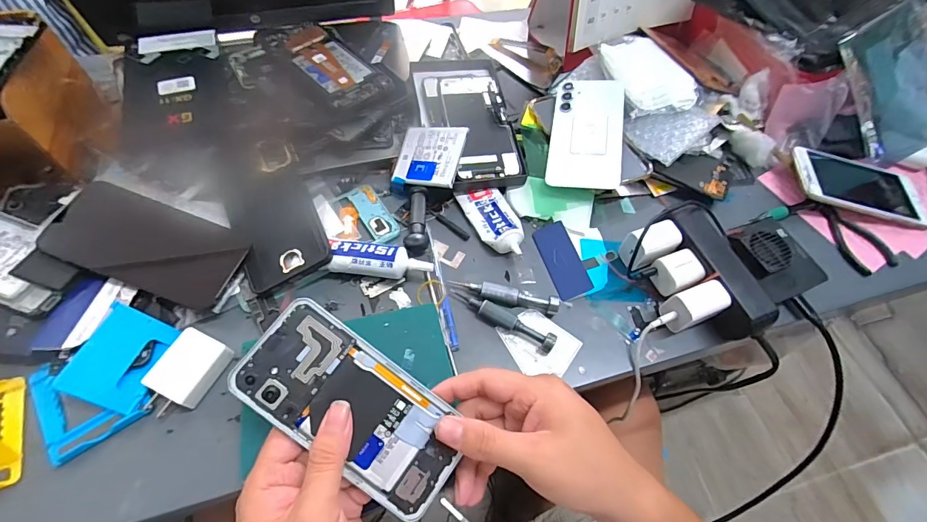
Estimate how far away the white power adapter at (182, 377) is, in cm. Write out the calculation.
Opposite edges: (221, 342), (157, 417)
Actual size across the line of sight ≈ 7.9 cm
Apparent size = √((221 - 157)² + (417 - 342)²) = 99 px
Focal length ≈ 420 px
Distance = focal length · actual size / apparent size = 420 · 7.9 / 99 = 33.5 cm
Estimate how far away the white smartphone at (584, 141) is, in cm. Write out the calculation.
Opposite edges: (586, 80), (586, 189)
Actual size across the line of sight ≈ 12.1 cm
Apparent size = 189 - 80 = 109 px
Distance = focal length · actual size / apparent size = 420 · 12.1 / 109 = 46.6 cm
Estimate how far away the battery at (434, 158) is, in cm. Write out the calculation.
Opposite edges: (393, 185), (468, 129)
Actual size across the line of sight ≈ 9.7 cm
Apparent size = √((468 - 393)² + (185 - 129)²) = 94 px
Distance = focal length · actual size / apparent size = 420 · 9.7 / 94 = 43.3 cm
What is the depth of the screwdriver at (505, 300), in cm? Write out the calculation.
Opposite edges: (447, 282), (560, 308)
Actual size across the line of sight ≈ 10.9 cm
Apparent size = √((560 - 447)² + (308 - 282)²) = 116 px
Distance = focal length · actual size / apparent size = 420 · 10.9 / 116 = 39.5 cm
